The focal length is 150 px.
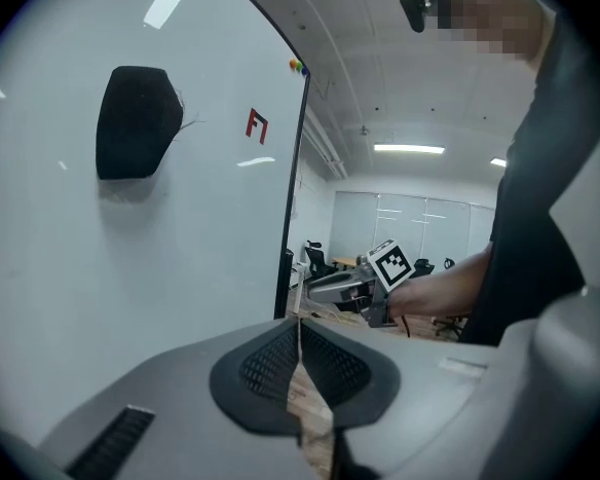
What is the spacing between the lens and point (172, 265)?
16.0 cm

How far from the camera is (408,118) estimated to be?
2.277 m

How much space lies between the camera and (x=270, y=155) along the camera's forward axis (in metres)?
0.293

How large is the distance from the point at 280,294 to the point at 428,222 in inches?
155.59

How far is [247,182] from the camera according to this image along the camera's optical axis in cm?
25.3

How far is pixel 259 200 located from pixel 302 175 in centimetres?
292.0

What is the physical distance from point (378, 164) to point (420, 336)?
12.069 feet

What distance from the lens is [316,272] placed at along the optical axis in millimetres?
3463

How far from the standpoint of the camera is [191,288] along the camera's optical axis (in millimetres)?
186

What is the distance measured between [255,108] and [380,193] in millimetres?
3840

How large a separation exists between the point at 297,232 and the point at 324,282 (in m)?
2.762

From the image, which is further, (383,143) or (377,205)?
(377,205)

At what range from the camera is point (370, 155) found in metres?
3.103

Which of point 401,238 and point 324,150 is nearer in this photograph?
point 324,150

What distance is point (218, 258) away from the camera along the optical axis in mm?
223

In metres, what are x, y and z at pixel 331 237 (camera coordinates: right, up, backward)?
(0.786, 0.052, -3.845)

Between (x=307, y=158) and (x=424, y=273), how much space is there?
10.131 ft

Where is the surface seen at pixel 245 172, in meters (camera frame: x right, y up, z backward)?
(-0.093, 0.117, -0.244)

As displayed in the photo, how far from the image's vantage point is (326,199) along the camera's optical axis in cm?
392.4

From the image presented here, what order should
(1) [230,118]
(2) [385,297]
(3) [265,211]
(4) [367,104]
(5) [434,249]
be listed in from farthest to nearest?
(5) [434,249]
(4) [367,104]
(3) [265,211]
(2) [385,297]
(1) [230,118]

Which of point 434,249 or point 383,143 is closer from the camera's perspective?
point 383,143

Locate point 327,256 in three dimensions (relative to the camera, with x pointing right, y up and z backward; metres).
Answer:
(0.689, -0.415, -3.871)

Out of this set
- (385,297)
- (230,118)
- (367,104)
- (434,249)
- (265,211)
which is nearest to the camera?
(230,118)
